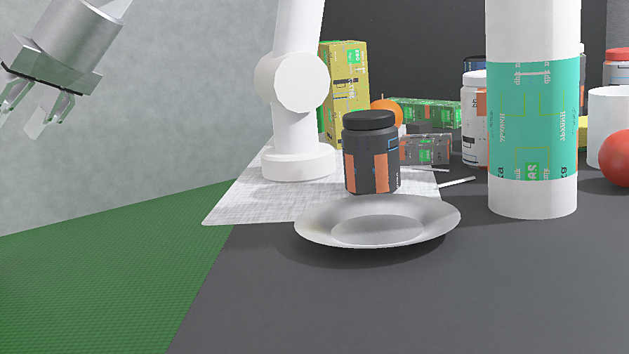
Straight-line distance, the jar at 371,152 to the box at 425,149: 16.1 centimetres.
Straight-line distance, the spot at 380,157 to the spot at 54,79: 37.7 centimetres.
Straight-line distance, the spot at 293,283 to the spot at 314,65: 36.6 centimetres.
